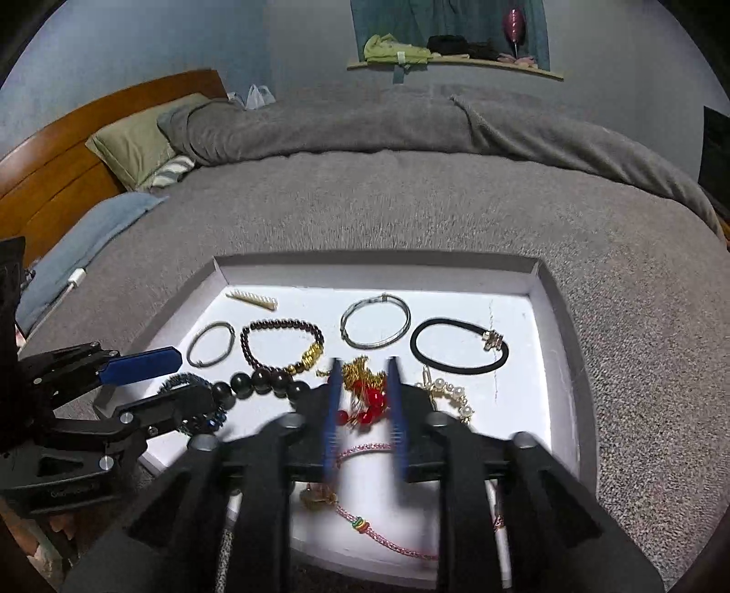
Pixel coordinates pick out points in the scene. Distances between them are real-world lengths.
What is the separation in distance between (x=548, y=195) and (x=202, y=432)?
0.48 m

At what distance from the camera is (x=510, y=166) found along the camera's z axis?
430mm

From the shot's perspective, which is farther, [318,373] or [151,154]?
[151,154]

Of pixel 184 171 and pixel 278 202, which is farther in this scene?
pixel 184 171

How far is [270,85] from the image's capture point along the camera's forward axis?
1.70 m

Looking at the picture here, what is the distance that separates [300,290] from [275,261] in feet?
0.11

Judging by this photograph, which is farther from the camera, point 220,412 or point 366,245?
point 366,245

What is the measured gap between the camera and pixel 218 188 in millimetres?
572

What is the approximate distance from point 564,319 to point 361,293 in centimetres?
14.8

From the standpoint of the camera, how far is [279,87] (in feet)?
5.84

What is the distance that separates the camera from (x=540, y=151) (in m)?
0.43

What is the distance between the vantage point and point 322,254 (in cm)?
21.8

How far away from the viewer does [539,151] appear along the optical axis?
432 millimetres

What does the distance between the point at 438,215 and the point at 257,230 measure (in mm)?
233

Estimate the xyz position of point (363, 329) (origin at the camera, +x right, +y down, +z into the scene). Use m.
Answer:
(0.002, 0.021, 0.193)

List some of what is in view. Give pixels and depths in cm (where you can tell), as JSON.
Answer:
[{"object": "thin silver bangle", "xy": [211, 345]}, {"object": "shallow white cardboard tray", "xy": [550, 321], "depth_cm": 14.6}, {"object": "larger silver wire bangle", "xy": [375, 327]}, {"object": "gold charm", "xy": [312, 355], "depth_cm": 18.0}, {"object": "gold clasp", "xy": [492, 340], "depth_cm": 16.2}, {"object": "grey fleece blanket", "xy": [388, 205], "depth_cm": 34.4}]

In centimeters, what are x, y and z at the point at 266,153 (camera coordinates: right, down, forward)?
(-27.2, -41.6, 69.4)

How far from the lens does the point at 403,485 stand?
0.11 m
